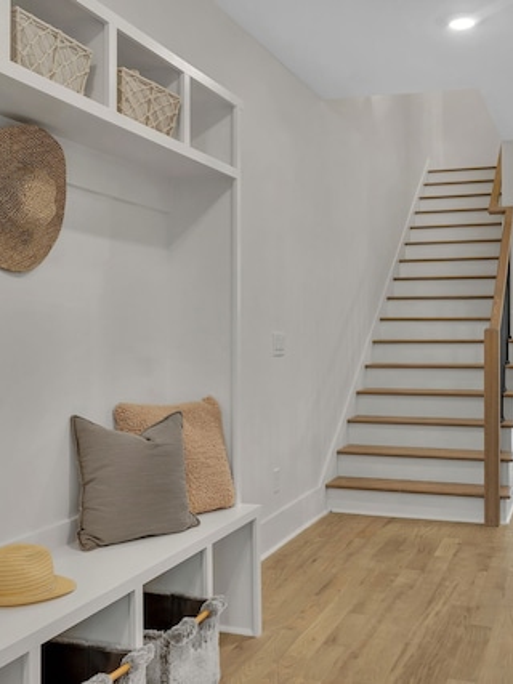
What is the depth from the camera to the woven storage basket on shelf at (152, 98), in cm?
237.3
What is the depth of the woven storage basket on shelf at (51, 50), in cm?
197.9
